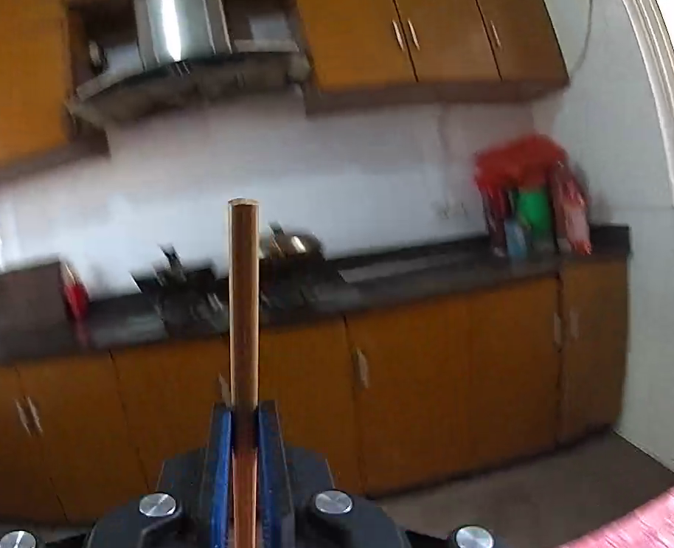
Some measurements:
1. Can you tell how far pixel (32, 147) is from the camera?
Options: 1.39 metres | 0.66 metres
1.39 metres
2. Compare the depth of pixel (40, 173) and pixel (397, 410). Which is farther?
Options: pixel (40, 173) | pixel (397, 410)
pixel (40, 173)
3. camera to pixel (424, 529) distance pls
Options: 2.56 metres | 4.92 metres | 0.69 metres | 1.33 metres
1.33 metres
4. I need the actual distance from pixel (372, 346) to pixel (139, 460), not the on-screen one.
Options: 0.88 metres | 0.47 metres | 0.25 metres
0.88 metres
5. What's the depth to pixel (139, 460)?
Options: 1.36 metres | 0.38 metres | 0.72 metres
1.36 metres
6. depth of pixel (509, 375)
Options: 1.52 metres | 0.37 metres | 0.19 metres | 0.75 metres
1.52 metres
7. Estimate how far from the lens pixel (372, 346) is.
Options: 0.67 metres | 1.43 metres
1.43 metres
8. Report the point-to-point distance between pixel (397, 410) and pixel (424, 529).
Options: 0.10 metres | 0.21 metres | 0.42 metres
0.42 metres
